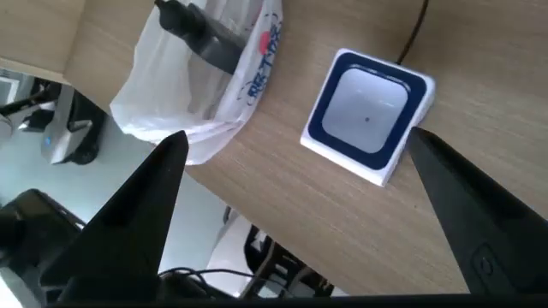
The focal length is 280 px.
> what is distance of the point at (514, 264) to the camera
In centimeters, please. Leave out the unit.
7.1
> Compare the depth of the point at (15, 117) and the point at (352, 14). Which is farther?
point at (15, 117)
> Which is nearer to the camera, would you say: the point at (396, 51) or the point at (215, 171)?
point at (396, 51)
